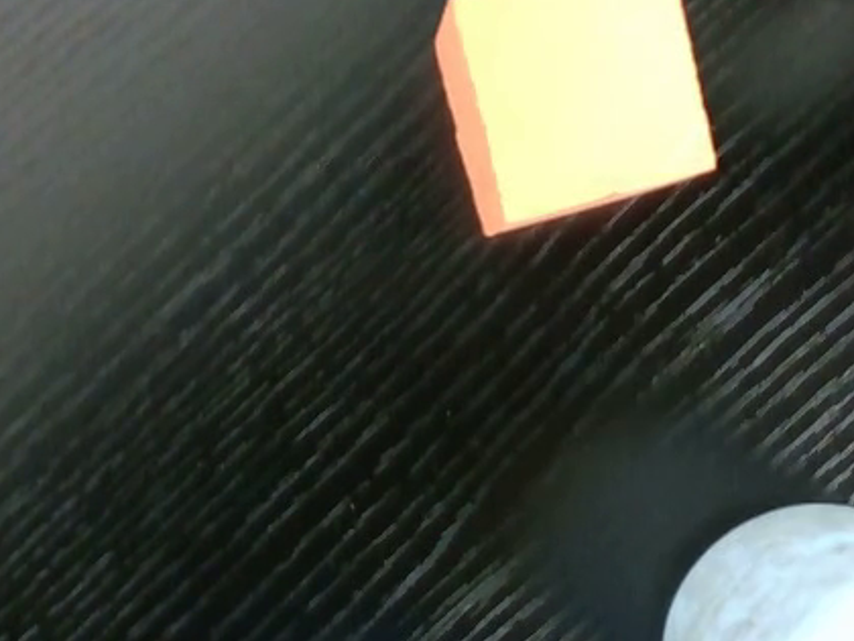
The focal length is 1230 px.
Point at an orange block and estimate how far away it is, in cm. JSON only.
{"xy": [574, 94], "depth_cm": 20.8}
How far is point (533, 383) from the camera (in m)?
0.26
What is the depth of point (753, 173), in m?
0.26
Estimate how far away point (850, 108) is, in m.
0.26
